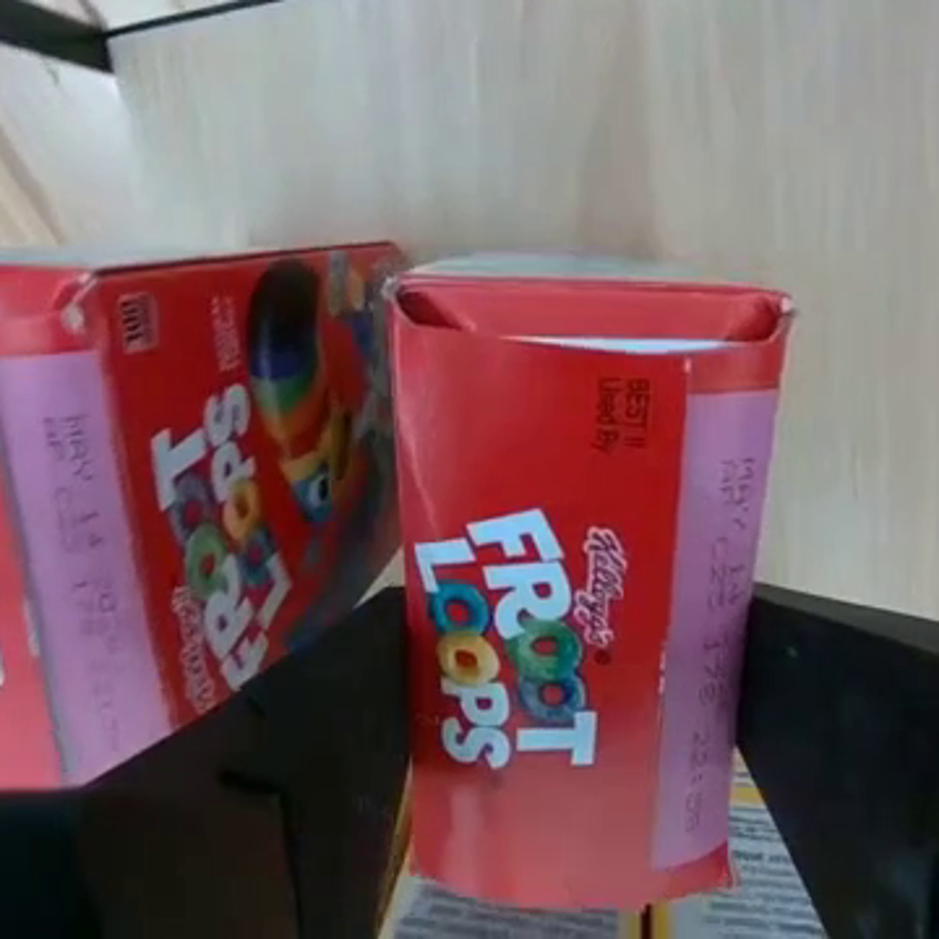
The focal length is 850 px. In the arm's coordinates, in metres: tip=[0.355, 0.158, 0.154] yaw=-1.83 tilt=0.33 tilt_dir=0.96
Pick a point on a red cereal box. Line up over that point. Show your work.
Red cereal box: at (585, 369)
Going straight down, the gripper lands at: (563, 625)
Offset right in the picture ≈ 0.007 m
Offset up in the picture ≈ 0.036 m
Picture right, in the arm's axes = (cos(yaw), sin(yaw)) = (cos(-1.83), sin(-1.83)) = (-0.256, -0.967)
Picture up, in the arm's axes = (-sin(yaw), cos(yaw)) = (0.967, -0.256)
Move = offset right * picture right + offset up * picture up = 0.007 * (-0.256, -0.967) + 0.036 * (0.967, -0.256) = (0.033, -0.016) m
New position = tip + move = (0.355, 0.158) + (0.033, -0.016) = (0.388, 0.142) m
Distance to move = sqrt(0.033^2 + (-0.016)^2) = 0.037 m
Lined up already (within 0.02 m)? 0.037 >= 0.02, so no
